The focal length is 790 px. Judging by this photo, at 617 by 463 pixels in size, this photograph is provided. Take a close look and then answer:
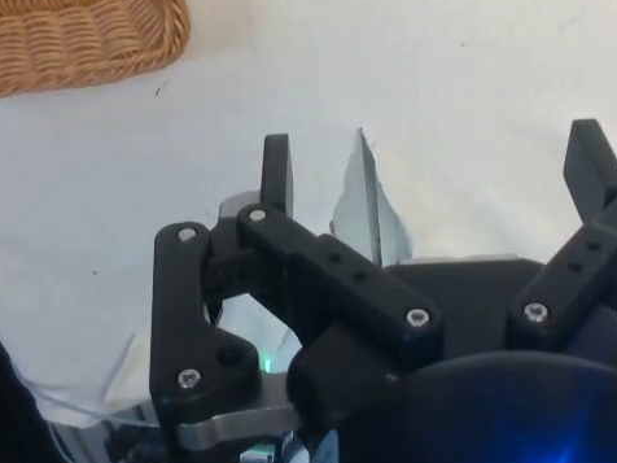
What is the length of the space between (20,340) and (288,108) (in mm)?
385

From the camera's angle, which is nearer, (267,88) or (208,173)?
(267,88)

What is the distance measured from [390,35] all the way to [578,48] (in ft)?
0.455

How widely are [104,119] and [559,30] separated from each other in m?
0.345

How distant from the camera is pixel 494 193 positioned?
667 mm

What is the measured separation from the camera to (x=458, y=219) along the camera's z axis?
68.7 cm

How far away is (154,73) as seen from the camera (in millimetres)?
590

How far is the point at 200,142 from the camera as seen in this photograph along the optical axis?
63.2 cm

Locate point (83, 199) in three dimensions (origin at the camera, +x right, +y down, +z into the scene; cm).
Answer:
(-18.8, -2.7, 67.1)

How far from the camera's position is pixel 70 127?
24.51 inches

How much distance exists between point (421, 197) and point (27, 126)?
0.321 meters

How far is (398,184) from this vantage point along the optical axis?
0.660 metres

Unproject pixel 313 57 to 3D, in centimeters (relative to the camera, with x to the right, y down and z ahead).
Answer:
(0.3, -12.7, 58.1)

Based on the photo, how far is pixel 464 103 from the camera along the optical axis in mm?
608

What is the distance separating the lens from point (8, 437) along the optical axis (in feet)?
3.480

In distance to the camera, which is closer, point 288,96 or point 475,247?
point 288,96
